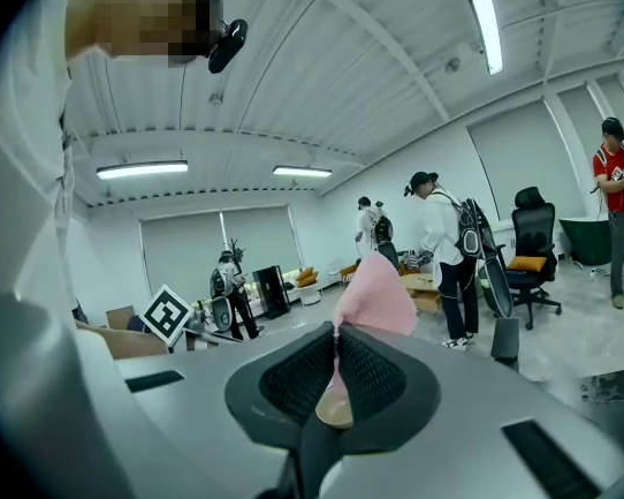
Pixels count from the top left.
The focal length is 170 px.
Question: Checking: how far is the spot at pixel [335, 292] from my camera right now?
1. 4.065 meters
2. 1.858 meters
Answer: 1

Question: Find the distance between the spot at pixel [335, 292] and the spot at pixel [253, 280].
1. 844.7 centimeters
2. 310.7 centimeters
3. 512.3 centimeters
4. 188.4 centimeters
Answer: 4

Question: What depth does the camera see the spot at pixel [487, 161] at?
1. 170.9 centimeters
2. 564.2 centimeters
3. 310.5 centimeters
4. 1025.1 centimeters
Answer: 1

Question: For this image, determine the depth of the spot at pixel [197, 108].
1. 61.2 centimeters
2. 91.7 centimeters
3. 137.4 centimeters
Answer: 3

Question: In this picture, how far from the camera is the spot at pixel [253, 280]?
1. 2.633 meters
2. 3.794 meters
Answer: 2

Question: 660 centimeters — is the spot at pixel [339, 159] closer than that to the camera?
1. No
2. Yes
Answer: 2

